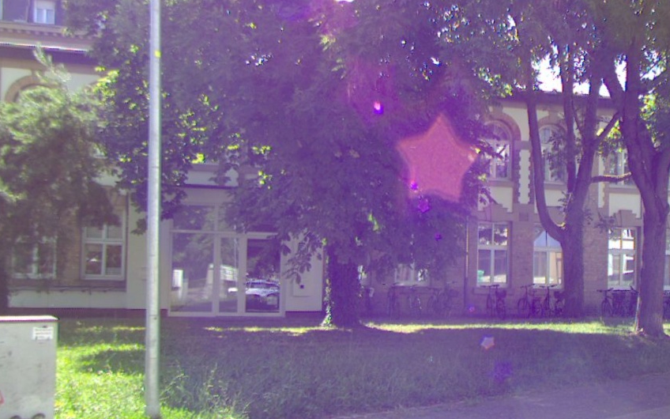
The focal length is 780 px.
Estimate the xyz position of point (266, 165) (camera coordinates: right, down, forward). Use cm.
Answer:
(-103, -65, 1270)

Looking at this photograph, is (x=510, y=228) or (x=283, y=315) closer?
(x=283, y=315)

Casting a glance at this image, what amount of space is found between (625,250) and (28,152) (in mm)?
19634

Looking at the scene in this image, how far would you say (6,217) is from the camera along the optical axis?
19.0 meters

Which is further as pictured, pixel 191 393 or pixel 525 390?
pixel 525 390

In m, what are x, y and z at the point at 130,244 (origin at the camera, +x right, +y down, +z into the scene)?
(-5.74, 1.01, 23.55)

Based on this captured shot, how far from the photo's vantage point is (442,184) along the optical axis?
14101 millimetres

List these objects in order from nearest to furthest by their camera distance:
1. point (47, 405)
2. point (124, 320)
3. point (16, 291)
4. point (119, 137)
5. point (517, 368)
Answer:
point (47, 405) < point (517, 368) < point (119, 137) < point (124, 320) < point (16, 291)

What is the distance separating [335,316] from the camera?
18585 millimetres

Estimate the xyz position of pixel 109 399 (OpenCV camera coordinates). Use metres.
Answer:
(-1.96, 1.63, 7.20)

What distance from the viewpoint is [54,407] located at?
721 centimetres

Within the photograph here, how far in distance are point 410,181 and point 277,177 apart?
232cm

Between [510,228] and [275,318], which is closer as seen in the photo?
[275,318]

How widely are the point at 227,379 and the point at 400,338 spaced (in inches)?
244

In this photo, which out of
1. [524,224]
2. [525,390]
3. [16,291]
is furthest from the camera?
[524,224]

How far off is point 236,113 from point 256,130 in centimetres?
37

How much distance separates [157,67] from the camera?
7076mm

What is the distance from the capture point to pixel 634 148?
12291mm

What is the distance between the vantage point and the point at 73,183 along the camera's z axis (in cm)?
1818

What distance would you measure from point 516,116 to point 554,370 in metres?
18.4

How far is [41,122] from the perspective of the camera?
61.0ft

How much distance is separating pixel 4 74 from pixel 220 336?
13674 mm

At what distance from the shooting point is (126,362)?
1126 cm
